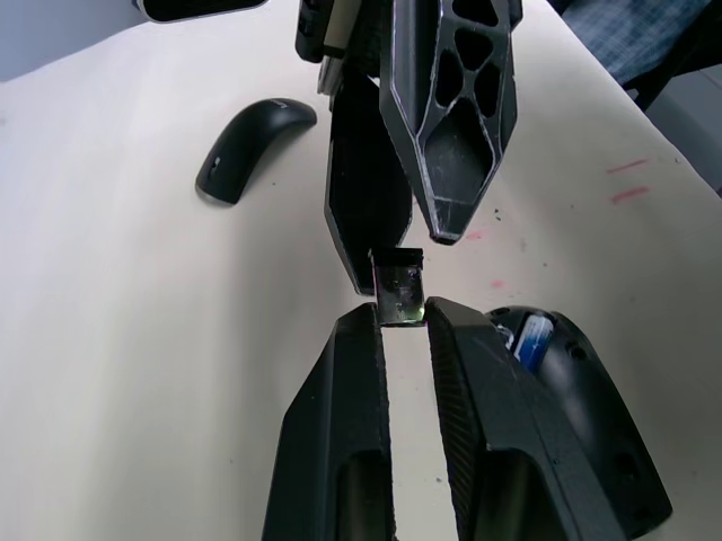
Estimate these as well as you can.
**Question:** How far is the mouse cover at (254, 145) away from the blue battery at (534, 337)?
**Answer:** 25.0 centimetres

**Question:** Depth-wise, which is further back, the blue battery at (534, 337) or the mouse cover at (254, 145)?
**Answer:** the mouse cover

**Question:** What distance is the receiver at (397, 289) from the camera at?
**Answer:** 9.9 centimetres

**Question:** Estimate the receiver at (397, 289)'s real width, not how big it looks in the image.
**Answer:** 1.1 centimetres

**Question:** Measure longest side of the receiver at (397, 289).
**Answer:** 1.8 centimetres

